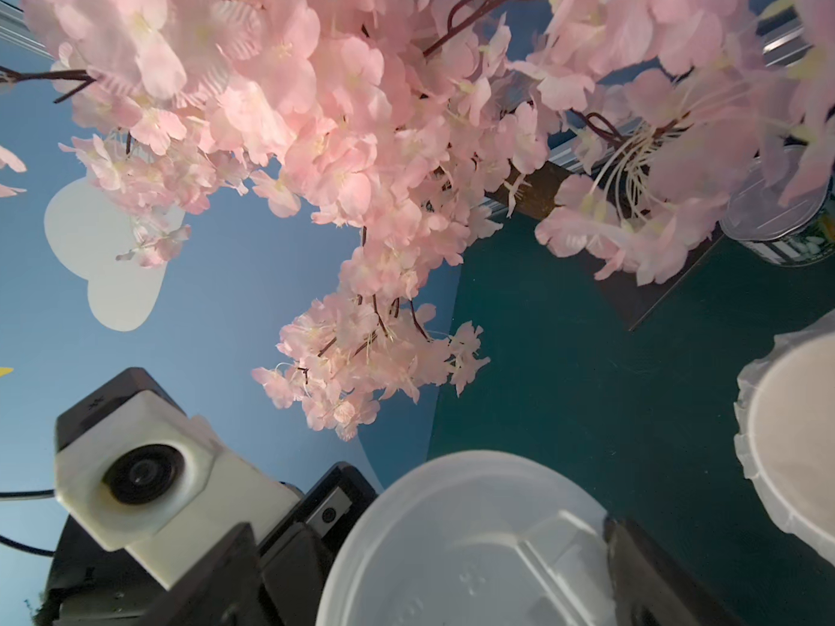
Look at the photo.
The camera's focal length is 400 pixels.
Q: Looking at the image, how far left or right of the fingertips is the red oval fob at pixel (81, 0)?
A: I can't spot any red oval fob.
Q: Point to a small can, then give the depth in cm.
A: (795, 221), 30.4 cm
